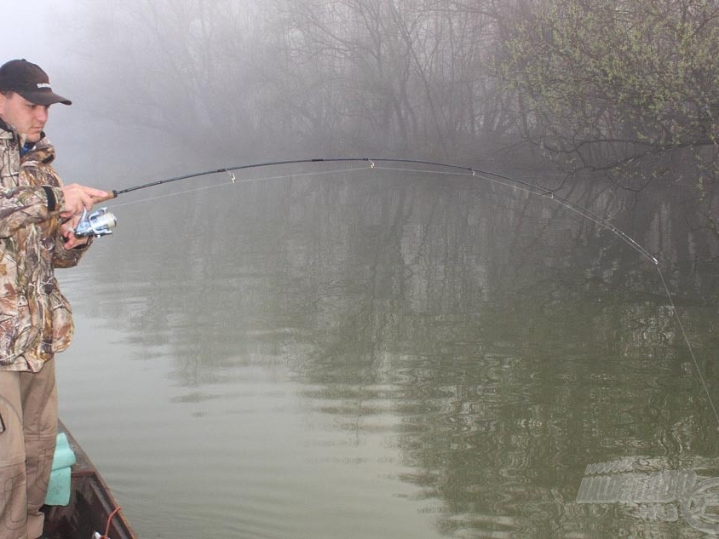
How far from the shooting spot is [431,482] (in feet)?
16.0

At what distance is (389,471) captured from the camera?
5.02 meters

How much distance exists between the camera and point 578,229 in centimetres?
1451

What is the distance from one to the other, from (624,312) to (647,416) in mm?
2984

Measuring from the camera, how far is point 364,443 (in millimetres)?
5406

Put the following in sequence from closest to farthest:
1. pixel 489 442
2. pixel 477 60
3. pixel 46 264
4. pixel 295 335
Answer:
pixel 46 264 → pixel 489 442 → pixel 295 335 → pixel 477 60

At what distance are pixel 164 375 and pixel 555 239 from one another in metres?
8.11

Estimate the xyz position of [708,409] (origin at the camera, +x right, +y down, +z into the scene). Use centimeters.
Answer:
(236, 95, 611)

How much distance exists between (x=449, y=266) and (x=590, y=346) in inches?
154

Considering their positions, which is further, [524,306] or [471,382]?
[524,306]

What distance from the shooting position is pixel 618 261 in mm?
11604

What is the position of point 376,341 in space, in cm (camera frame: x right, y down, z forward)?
(15, 63, 786)

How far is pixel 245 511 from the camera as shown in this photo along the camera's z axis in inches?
176

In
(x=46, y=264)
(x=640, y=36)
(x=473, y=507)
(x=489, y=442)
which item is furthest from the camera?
(x=640, y=36)

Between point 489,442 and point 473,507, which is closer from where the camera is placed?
point 473,507

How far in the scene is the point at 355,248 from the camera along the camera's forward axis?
13.0 m

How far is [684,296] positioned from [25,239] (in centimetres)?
796

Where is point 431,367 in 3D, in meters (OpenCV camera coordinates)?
(0.56, 0.77, 7.01)

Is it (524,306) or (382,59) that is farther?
(382,59)

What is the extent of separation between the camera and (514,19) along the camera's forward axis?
18910mm

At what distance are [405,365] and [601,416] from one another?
172 cm

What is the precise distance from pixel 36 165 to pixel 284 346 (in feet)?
15.2

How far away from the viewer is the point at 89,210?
3327 millimetres
